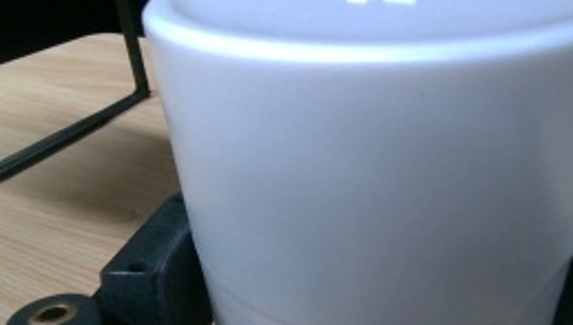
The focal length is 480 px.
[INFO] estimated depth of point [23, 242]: 0.178 m
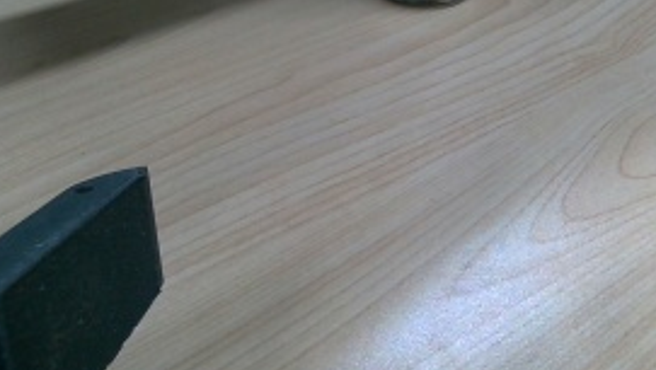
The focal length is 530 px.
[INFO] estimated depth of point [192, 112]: 0.194 m
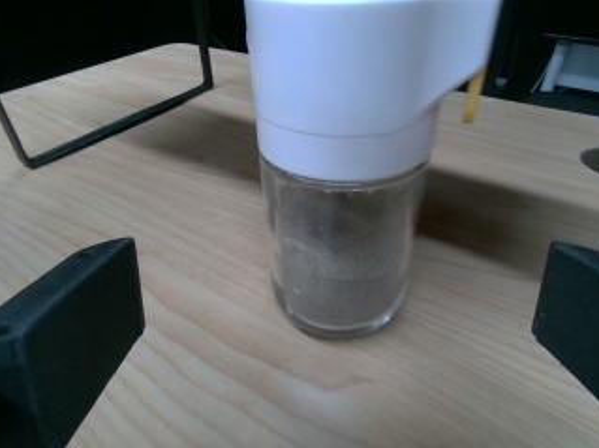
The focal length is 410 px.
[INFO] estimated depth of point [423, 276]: 0.167 m
